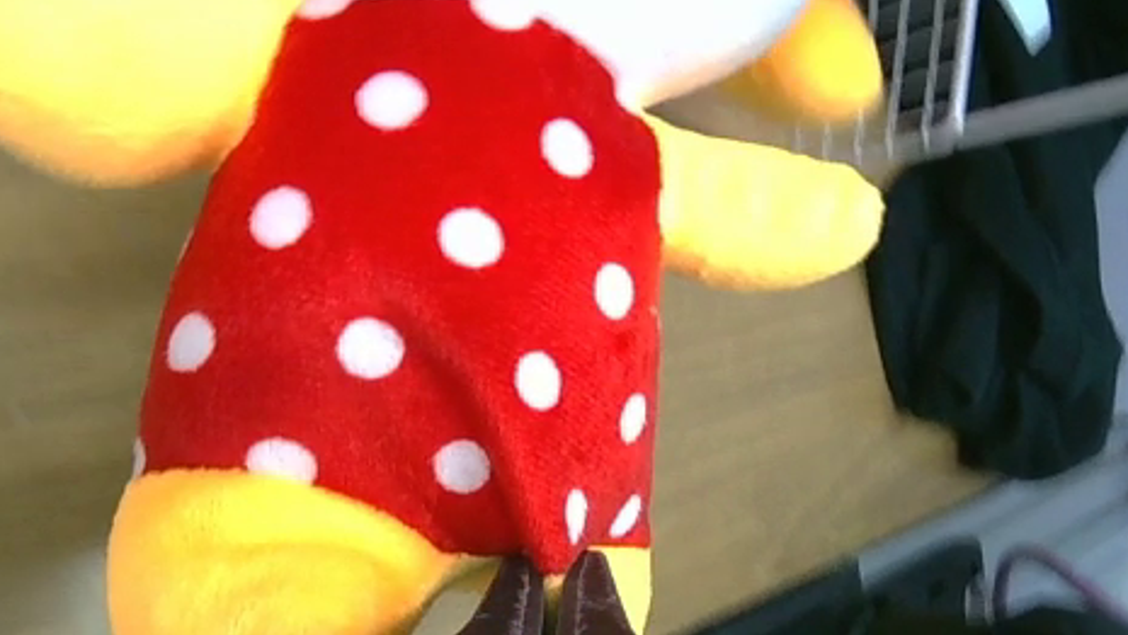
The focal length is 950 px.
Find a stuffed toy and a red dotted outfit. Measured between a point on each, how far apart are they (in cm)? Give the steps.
Stuffed toy: pixel (411, 59), depth ≈ 12.2 cm
Red dotted outfit: pixel (411, 325), depth ≈ 11.8 cm
Offset in the image plane ≈ 3.5 cm
Depth offset = 12.2 - 11.8 = 0.4 cm
Straight-line distance = sqrt(offset in the image plane^2 + depth offset^2) = sqrt(3.5^2 + 0.4^2) = 3.5 cm
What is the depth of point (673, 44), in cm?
13.4
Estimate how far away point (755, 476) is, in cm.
36.0
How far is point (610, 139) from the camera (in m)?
0.132
